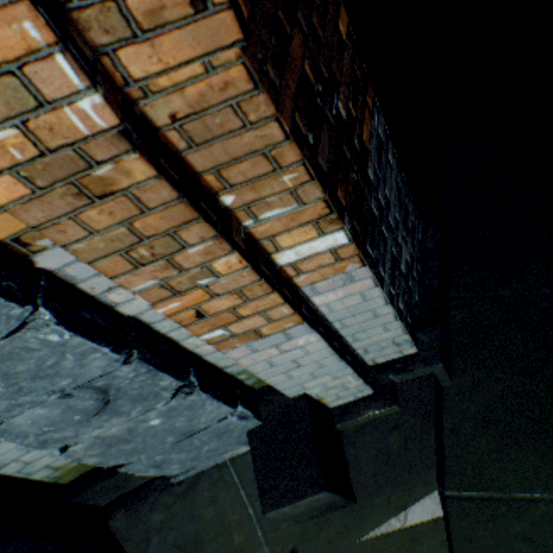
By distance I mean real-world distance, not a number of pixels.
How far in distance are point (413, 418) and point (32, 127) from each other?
230 cm

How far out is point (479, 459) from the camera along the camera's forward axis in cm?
288

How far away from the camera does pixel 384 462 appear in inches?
110

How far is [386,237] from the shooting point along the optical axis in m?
2.44

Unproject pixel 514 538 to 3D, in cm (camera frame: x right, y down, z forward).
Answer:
(126, 138, 265)

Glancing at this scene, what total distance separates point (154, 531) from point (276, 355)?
4.87ft

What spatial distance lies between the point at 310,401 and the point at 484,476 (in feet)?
3.58

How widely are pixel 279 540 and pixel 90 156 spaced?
2379mm

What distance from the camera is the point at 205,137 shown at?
4.90 ft

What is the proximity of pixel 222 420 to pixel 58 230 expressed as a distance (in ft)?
4.53

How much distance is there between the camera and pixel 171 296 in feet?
5.96

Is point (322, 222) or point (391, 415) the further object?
point (391, 415)

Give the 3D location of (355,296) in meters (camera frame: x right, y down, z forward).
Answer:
(0.36, 0.09, 2.31)

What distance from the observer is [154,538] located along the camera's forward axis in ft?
10.2

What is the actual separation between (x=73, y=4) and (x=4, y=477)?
242cm

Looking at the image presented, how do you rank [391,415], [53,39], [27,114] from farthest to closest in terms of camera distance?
[391,415] > [27,114] > [53,39]

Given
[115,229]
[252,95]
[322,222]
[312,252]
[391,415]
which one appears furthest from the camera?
[391,415]

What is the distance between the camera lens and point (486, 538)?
2.69 m

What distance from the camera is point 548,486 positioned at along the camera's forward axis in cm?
270

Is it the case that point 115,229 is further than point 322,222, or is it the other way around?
point 322,222

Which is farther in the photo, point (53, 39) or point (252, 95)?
point (252, 95)

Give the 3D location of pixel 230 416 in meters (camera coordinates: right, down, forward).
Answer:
(-0.19, 0.66, 2.59)

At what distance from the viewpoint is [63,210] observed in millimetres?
1431
